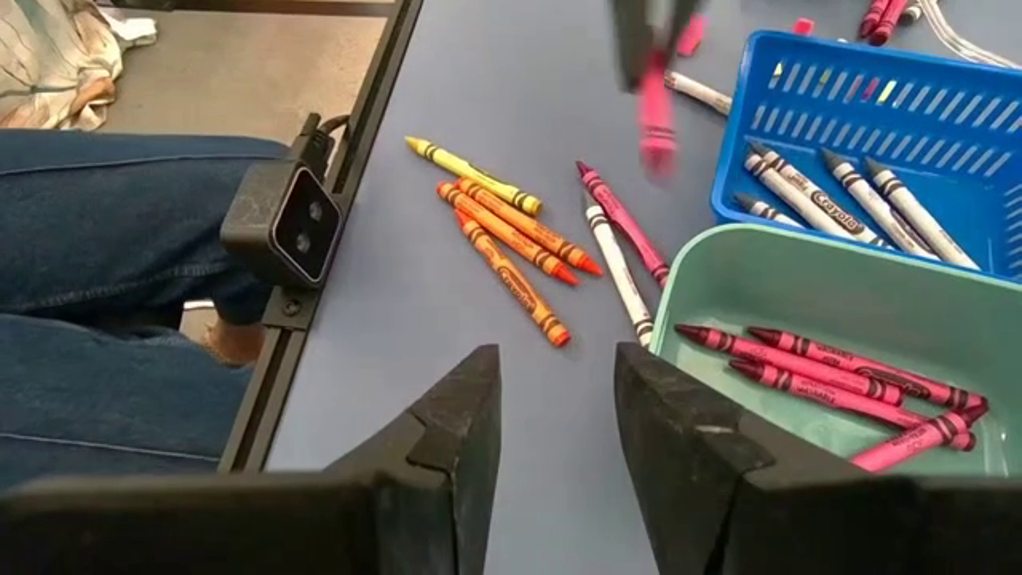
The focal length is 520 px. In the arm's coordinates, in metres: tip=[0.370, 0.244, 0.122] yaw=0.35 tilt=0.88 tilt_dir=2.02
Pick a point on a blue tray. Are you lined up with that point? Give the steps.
Blue tray: at (917, 111)
Going straight down, the gripper lands at: (572, 479)
Offset right in the image ~ 0.171 m
Offset up in the image ~ 0.158 m
Image right, in the arm's axes = (cos(yaw), sin(yaw)) = (cos(0.35), sin(0.35)) = (0.939, 0.343)
Image up, in the arm's axes = (-sin(yaw), cos(yaw)) = (-0.343, 0.939)
Move = offset right * image right + offset up * image up = 0.171 * (0.939, 0.343) + 0.158 * (-0.343, 0.939) = (0.106, 0.207) m
Target = tip + move = (0.370, 0.244) + (0.106, 0.207) = (0.476, 0.451) m
Length of the move = sqrt(0.106**2 + 0.207**2) = 0.233 m
Lined up (within 0.02 m)? 0.233 >= 0.02, so no
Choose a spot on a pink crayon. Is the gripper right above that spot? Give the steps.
Pink crayon: at (719, 341)
Going straight down, the gripper lands at: (572, 479)
Offset right in the image ~ 0.067 m
Offset up in the image ~ 0.054 m
Image right, in the arm's axes = (cos(yaw), sin(yaw)) = (cos(0.35), sin(0.35)) = (0.939, 0.343)
Image up, in the arm's axes = (-sin(yaw), cos(yaw)) = (-0.343, 0.939)
Move = offset right * image right + offset up * image up = 0.067 * (0.939, 0.343) + 0.054 * (-0.343, 0.939) = (0.044, 0.074) m
Target = tip + move = (0.370, 0.244) + (0.044, 0.074) = (0.414, 0.318) m
Length of the move = sqrt(0.044**2 + 0.074**2) = 0.086 m
Lined up (within 0.02 m)? 0.086 >= 0.02, so no
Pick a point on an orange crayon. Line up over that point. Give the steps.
Orange crayon: at (527, 296)
Going straight down, the gripper lands at: (572, 479)
Offset right in the image ~ -0.017 m
Offset up in the image ~ 0.081 m
Image right, in the arm's axes = (cos(yaw), sin(yaw)) = (cos(0.35), sin(0.35)) = (0.939, 0.343)
Image up, in the arm's axes = (-sin(yaw), cos(yaw)) = (-0.343, 0.939)
Move = offset right * image right + offset up * image up = -0.017 * (0.939, 0.343) + 0.081 * (-0.343, 0.939) = (-0.044, 0.070) m
Target = tip + move = (0.370, 0.244) + (-0.044, 0.070) = (0.326, 0.314) m
Length of the move = sqrt((-0.044)**2 + 0.070**2) = 0.083 m
Lined up already (within 0.02 m)? 0.083 >= 0.02, so no
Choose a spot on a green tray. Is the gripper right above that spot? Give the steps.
Green tray: at (923, 317)
Going straight down, the gripper lands at: (572, 479)
Offset right in the image ~ 0.141 m
Offset up in the image ~ 0.053 m
Image right, in the arm's axes = (cos(yaw), sin(yaw)) = (cos(0.35), sin(0.35)) = (0.939, 0.343)
Image up, in the arm's axes = (-sin(yaw), cos(yaw)) = (-0.343, 0.939)
Move = offset right * image right + offset up * image up = 0.141 * (0.939, 0.343) + 0.053 * (-0.343, 0.939) = (0.114, 0.098) m
Target = tip + move = (0.370, 0.244) + (0.114, 0.098) = (0.484, 0.342) m
Length of the move = sqrt(0.114**2 + 0.098**2) = 0.150 m
Lined up (within 0.02 m)? 0.150 >= 0.02, so no
